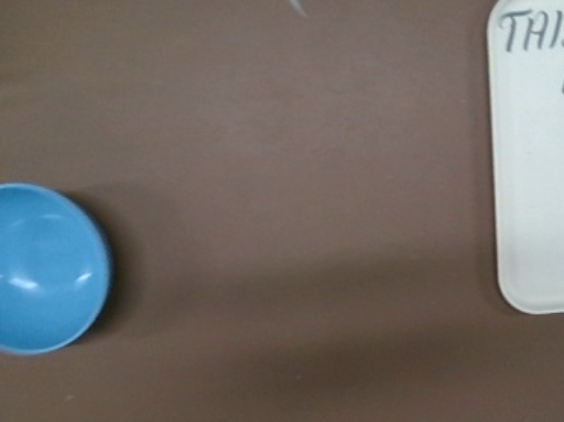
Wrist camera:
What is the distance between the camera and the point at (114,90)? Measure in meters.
It's roughly 0.507 m from the lens.
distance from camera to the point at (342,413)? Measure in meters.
It's 0.505 m away.
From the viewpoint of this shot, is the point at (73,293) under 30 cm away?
no
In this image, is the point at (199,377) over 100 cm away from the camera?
no
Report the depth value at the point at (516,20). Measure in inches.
Approximately 18.7 in.
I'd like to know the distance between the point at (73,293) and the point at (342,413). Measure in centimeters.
Around 25.4 cm, point to point.
